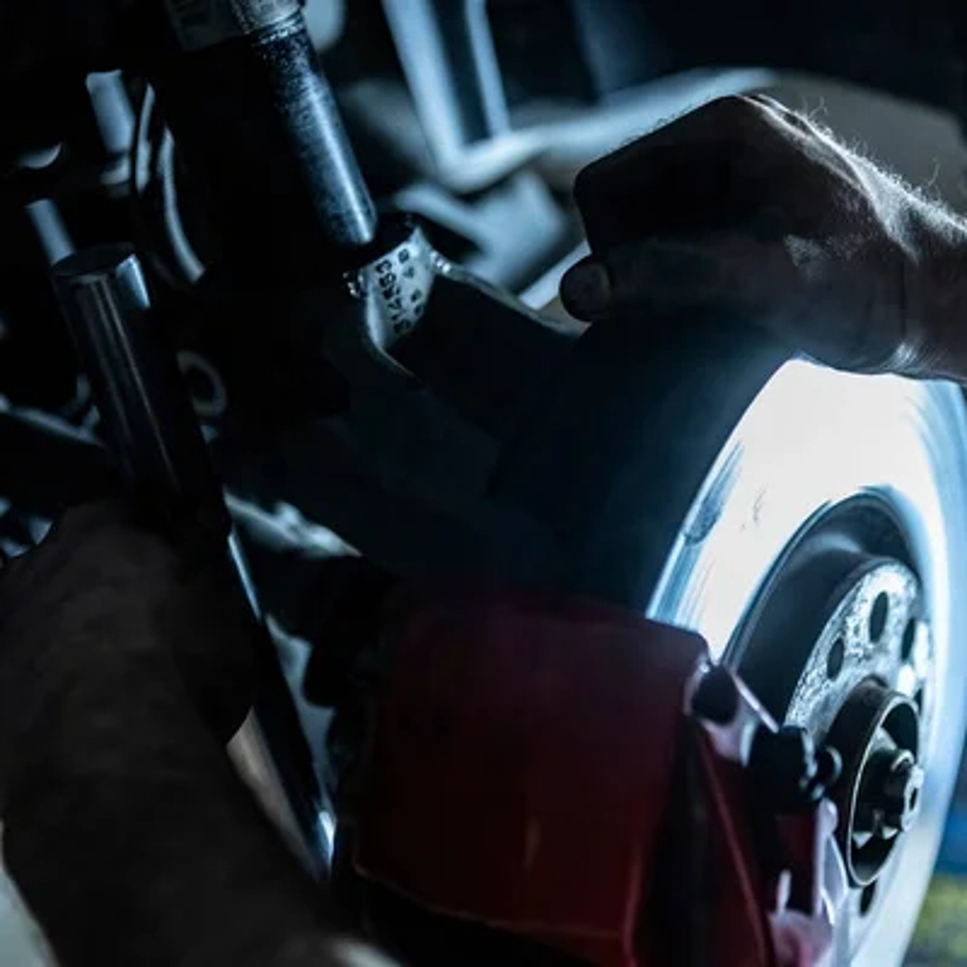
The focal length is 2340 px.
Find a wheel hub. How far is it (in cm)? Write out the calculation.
Pixel: (852, 670)
Edges: (827, 511), (881, 873)
Span in the image = √((881 − 827)² + (873 − 511)²) = 366 px
Physical span ≈ 15.5 cm
Distance from the camera = focal length × physical span ÷ span in the image = 2340 × 15.5 ÷ 366 = 99.1 cm
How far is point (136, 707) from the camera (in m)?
0.81
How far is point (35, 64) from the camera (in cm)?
87.6
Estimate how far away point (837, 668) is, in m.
1.00
